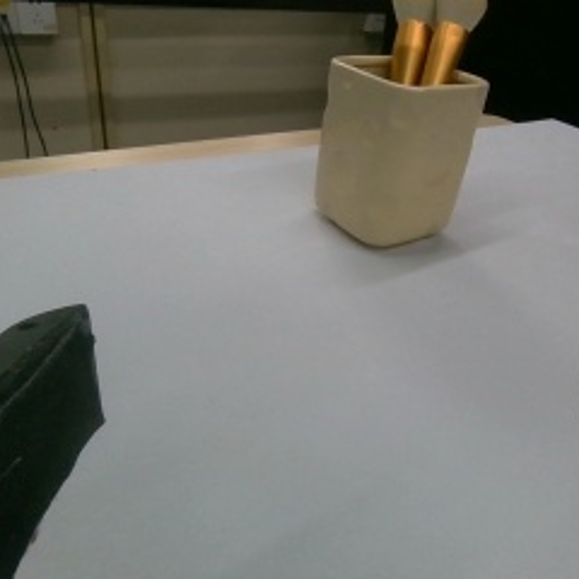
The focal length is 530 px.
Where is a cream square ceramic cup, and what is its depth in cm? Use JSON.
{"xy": [396, 129], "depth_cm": 30.4}
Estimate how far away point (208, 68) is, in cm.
152.2
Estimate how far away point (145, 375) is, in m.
0.241
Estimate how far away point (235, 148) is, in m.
0.555
